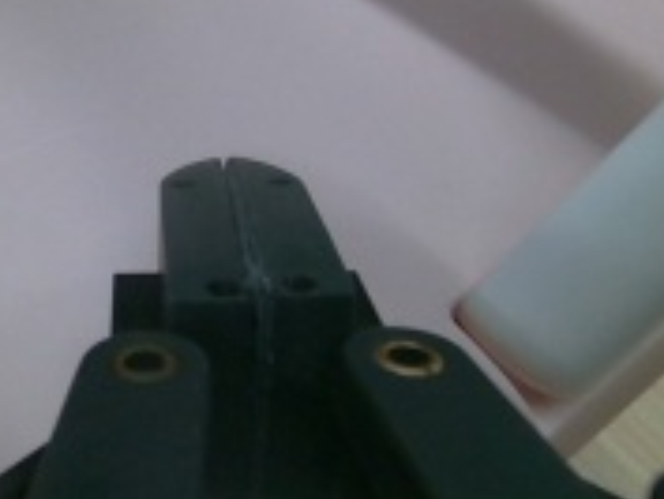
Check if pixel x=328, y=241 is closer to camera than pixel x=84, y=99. yes
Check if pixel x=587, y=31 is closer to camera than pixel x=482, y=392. no
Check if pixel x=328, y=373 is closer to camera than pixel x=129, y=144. yes
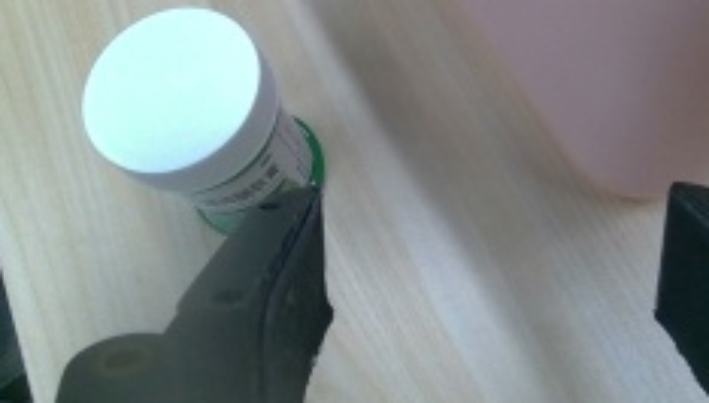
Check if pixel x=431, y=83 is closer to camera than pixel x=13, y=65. yes
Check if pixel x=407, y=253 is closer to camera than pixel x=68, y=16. yes
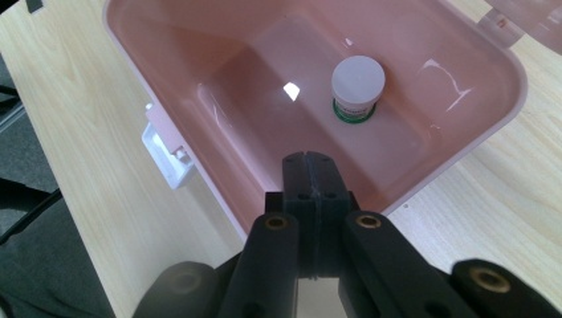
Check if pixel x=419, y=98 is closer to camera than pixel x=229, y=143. yes
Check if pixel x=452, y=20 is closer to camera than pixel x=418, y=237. yes
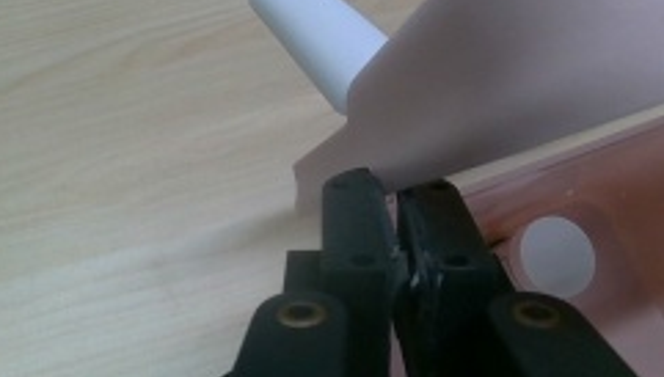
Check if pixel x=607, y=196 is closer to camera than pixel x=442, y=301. no
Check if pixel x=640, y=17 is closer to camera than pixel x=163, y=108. yes
